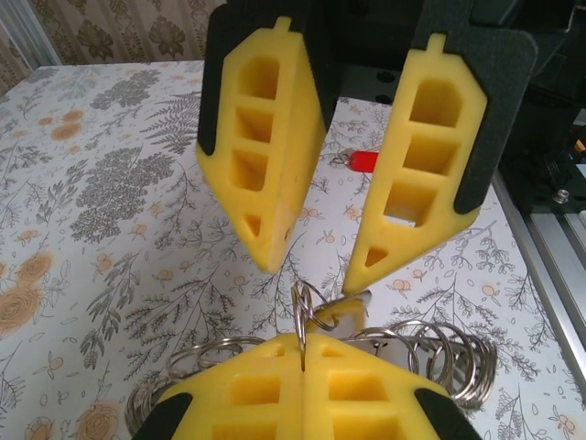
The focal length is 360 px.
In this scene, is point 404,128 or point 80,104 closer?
point 404,128

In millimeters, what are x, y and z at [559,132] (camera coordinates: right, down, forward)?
(260, -87, 347)

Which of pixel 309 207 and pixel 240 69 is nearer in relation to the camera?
pixel 240 69

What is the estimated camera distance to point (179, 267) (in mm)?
319

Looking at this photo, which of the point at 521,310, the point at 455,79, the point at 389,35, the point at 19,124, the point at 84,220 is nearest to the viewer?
the point at 455,79

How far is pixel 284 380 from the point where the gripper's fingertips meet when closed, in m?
0.026

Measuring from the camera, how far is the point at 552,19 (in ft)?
0.317

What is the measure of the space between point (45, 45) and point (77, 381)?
2.255ft

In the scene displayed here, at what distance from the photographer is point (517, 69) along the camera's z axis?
0.075 m

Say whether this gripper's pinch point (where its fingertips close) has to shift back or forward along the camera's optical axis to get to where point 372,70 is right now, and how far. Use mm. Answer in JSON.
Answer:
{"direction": "forward", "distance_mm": 28}

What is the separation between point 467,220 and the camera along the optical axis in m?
0.082

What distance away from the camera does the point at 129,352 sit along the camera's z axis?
268 millimetres

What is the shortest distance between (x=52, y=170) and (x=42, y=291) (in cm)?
18.7

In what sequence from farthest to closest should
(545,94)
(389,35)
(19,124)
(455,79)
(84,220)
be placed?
(19,124) → (84,220) → (545,94) → (389,35) → (455,79)

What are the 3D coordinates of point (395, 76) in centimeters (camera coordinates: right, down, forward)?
(3.4, -4.9, 12.2)

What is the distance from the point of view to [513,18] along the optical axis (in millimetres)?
77

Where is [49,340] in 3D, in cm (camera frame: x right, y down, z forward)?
(-19.5, 9.5, 27.9)

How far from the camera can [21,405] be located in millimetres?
247

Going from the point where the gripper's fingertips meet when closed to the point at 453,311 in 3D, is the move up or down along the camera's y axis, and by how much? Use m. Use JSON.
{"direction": "down", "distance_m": 0.035}

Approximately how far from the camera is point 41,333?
0.931 feet

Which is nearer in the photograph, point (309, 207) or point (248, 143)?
point (248, 143)

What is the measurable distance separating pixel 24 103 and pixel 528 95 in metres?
0.692

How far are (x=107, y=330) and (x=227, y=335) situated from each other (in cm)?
9.8

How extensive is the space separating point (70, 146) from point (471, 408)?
52.1 cm

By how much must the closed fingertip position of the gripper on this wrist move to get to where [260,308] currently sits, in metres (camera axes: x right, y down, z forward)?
(-0.030, 0.036, 0.192)

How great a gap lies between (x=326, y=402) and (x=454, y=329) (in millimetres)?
216

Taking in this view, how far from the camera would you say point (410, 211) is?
0.096 meters
